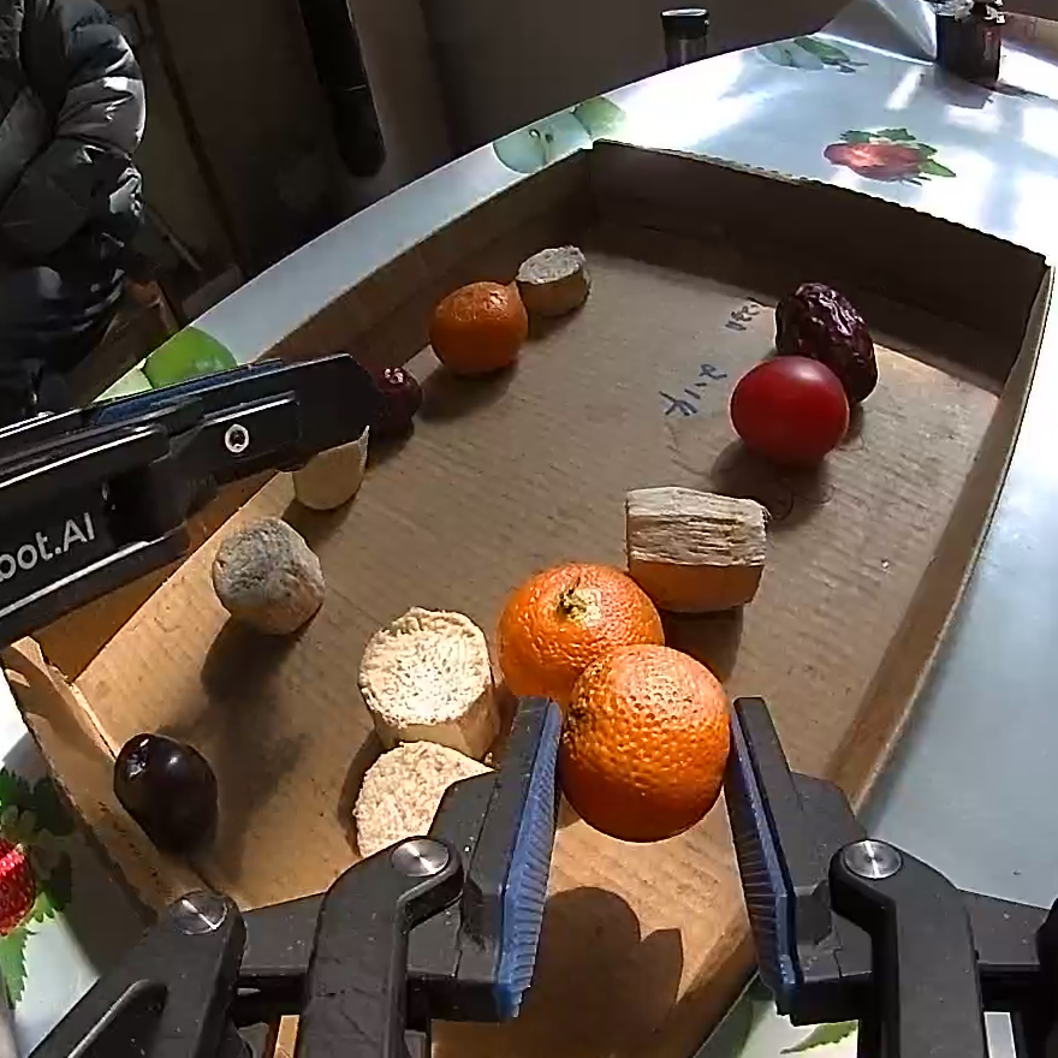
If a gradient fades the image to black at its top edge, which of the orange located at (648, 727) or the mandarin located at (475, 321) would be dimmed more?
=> the mandarin
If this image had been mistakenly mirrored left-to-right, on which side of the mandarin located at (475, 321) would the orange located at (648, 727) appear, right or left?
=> left
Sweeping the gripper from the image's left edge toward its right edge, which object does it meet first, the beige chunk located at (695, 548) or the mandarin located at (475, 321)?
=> the mandarin
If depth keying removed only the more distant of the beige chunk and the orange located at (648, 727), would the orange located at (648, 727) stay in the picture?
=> yes
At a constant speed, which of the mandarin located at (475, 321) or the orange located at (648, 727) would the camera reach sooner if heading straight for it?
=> the orange
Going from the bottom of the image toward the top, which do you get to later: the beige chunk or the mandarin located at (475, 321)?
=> the mandarin
